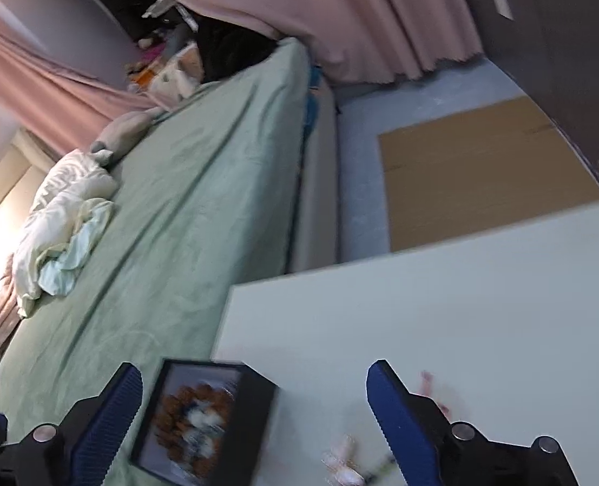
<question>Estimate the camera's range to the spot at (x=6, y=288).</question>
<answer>95.7 cm</answer>
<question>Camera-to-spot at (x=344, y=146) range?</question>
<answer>135.2 cm</answer>
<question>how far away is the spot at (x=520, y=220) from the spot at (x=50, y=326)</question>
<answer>129.8 cm</answer>
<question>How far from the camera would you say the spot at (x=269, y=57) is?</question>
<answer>120.0 cm</answer>
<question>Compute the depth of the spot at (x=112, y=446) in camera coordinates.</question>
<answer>7.2 cm</answer>
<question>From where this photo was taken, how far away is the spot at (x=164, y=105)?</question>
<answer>160.8 cm</answer>
